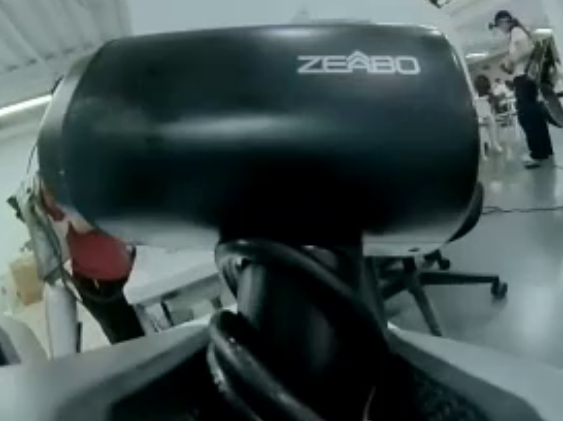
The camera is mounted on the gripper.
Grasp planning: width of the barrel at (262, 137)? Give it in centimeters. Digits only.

6.5

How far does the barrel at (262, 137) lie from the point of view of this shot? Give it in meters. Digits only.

0.083

